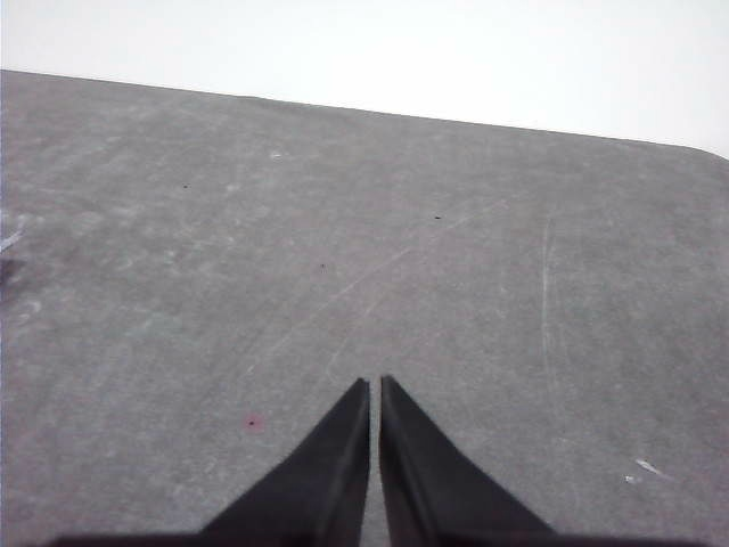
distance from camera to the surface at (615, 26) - 615 millimetres.
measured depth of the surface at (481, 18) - 624 millimetres.
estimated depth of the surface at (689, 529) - 226 millimetres.
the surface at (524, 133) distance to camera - 674 millimetres.
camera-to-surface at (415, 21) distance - 632 millimetres.
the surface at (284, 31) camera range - 652 millimetres.
